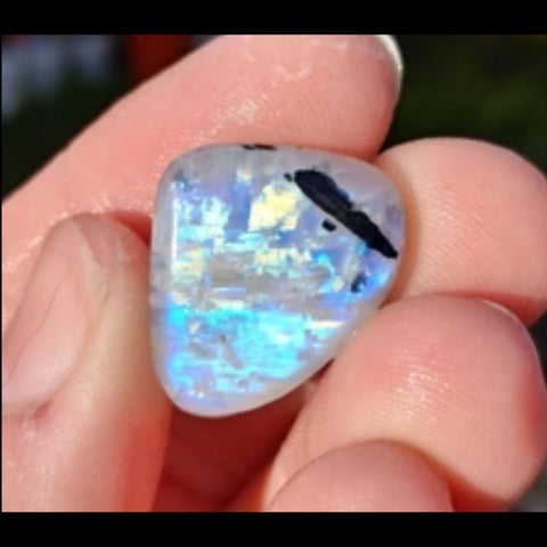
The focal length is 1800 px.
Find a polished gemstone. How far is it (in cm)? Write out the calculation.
Location: (264, 268)
Endpoints: (171, 398), (347, 158)
Span in the image = √((347 − 171)² + (398 − 158)²) = 298 px
Physical span ≈ 2.2 cm
Distance = focal length × physical span ÷ span in the image = 1800 × 2.2 ÷ 298 = 13.3 cm
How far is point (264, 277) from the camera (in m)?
0.133
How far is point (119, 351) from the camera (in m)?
0.132
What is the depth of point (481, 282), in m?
0.139
